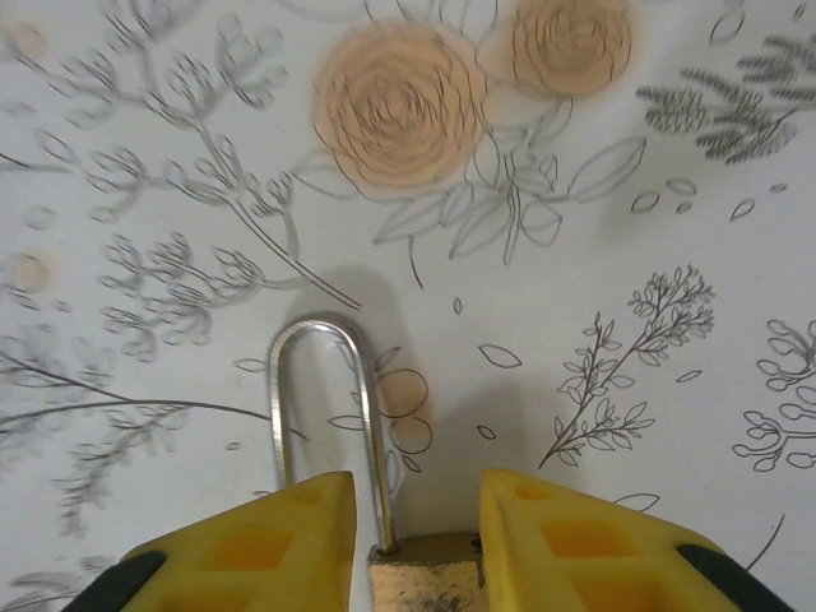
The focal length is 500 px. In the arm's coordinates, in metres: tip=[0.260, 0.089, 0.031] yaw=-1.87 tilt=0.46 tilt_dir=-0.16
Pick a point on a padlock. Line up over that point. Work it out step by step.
Padlock: pixel (421, 573)
Going straight down, the gripper lands at: (423, 461)
Offset right in the picture ≈ -0.001 m
Offset up in the picture ≈ -0.024 m
Picture right, in the arm's axes = (cos(yaw), sin(yaw)) = (cos(-1.87), sin(-1.87)) = (-0.295, -0.956)
Picture up, in the arm's axes = (-sin(yaw), cos(yaw)) = (0.956, -0.295)
Move = offset right × picture right + offset up × picture up = -0.001 × (-0.295, -0.956) + (-0.024) × (0.956, -0.295) = (-0.023, 0.008) m
Goal = tip + move = (0.260, 0.089) + (-0.023, 0.008) = (0.237, 0.097) m
Distance to move = √((-0.023)² + 0.008²) = 0.024 m
Lined up before the move (within 0.02 m)? 0.024 ≥ 0.02, so no
